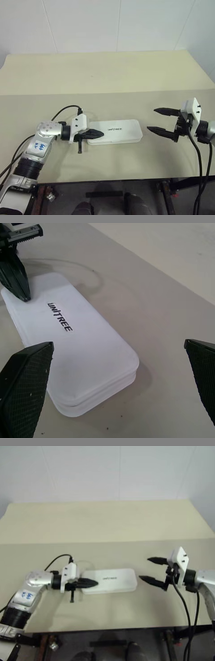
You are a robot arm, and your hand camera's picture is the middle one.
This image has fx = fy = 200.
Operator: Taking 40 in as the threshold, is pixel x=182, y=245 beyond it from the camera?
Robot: no
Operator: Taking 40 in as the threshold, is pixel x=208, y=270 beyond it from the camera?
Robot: no
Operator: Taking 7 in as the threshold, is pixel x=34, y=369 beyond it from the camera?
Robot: no
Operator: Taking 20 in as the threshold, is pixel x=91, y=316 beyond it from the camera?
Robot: no
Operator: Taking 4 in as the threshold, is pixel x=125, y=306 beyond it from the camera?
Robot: yes
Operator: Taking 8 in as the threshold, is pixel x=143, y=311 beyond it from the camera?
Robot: yes
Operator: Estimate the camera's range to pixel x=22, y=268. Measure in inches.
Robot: about 9.7 in
